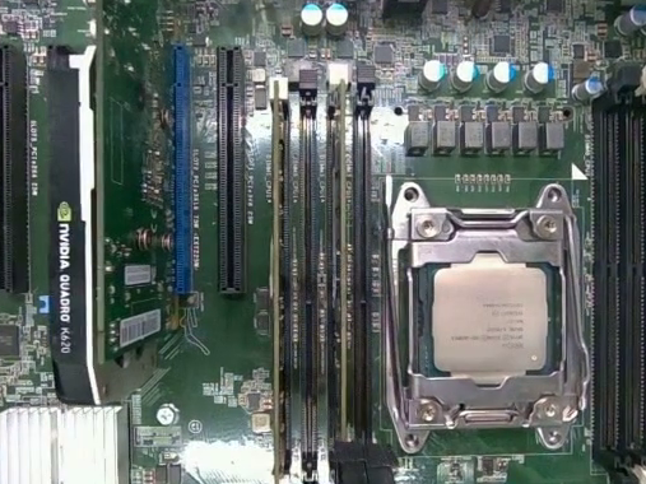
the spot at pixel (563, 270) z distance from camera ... 191 mm
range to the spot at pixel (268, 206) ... 193 mm
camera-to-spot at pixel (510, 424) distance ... 186 mm
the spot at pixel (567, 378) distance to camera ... 188 mm
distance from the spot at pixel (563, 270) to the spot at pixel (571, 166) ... 41 mm
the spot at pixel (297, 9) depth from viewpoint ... 197 mm
